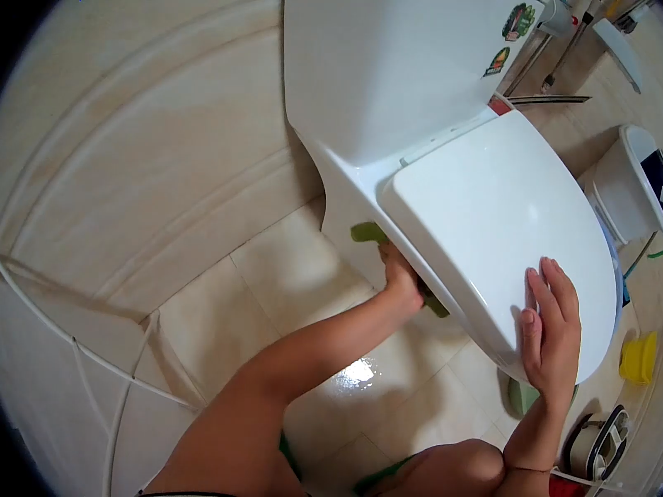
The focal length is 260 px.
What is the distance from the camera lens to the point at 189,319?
585mm

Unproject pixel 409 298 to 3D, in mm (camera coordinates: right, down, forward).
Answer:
(104, 68, 331)

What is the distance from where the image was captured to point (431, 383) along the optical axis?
1.924 feet

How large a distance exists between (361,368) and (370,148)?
501mm

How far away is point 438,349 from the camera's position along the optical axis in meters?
0.612

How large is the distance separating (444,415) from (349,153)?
27.62 inches

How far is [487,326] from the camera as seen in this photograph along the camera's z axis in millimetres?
228

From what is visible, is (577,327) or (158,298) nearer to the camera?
(577,327)

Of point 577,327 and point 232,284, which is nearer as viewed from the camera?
point 577,327

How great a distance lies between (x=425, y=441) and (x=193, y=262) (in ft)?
2.536

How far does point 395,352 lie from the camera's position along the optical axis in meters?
0.593

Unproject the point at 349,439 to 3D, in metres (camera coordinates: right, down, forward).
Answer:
(0.033, 0.487, 0.515)

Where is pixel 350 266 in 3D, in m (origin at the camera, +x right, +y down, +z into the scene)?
(0.048, 0.046, 0.667)

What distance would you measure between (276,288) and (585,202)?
710 millimetres

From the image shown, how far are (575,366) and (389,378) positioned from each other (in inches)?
18.79

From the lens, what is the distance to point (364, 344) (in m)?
0.310

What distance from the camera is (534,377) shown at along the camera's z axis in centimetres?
17.8

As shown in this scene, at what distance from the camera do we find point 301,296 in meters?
0.632

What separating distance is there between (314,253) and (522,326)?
0.532 m

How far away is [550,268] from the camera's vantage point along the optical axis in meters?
0.208
